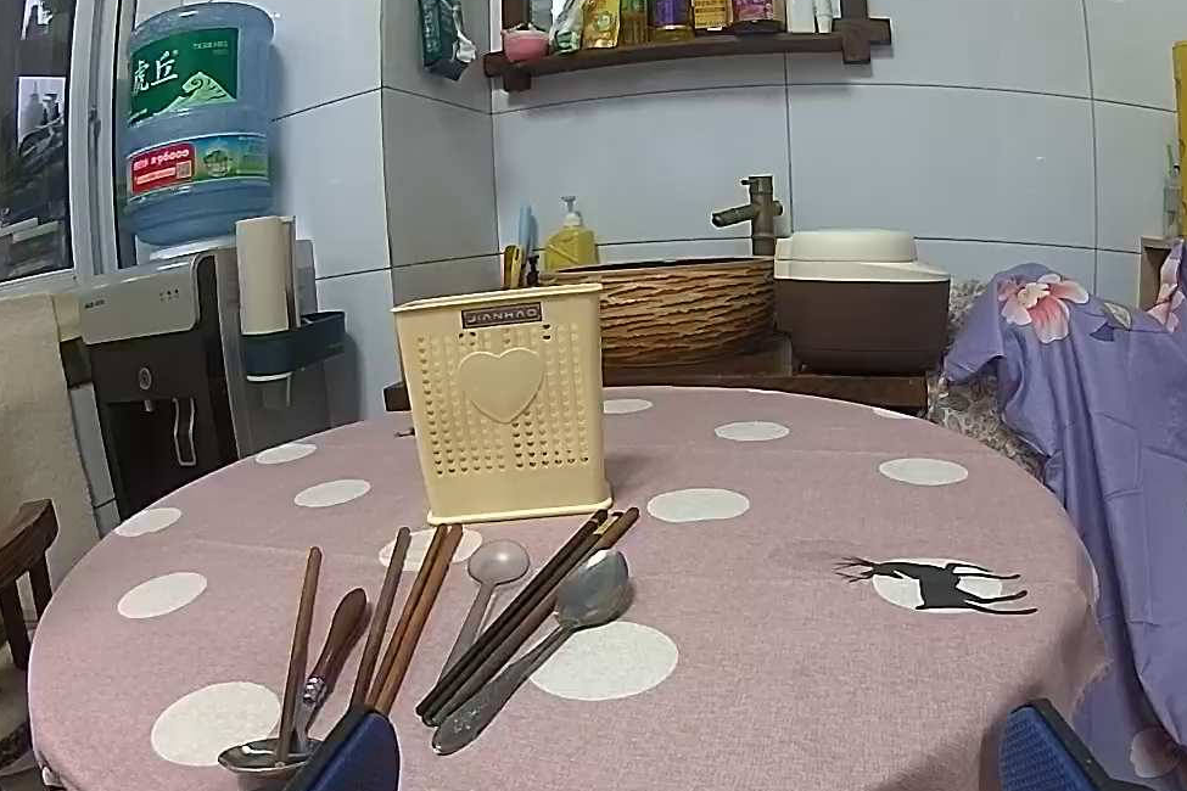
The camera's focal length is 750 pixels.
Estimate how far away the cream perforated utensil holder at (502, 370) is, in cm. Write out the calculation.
Actual span ≈ 13.0 cm
Edges: (413, 413), (602, 396)
Span in pixels = √((602 − 413)² + (413 − 396)²) = 190 px
Depth = focal length × actual span ÷ span in pixels = 750 × 13.0 ÷ 190 = 51.3 cm
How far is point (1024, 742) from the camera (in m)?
0.102
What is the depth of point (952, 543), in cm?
43.9
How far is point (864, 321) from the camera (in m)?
0.894
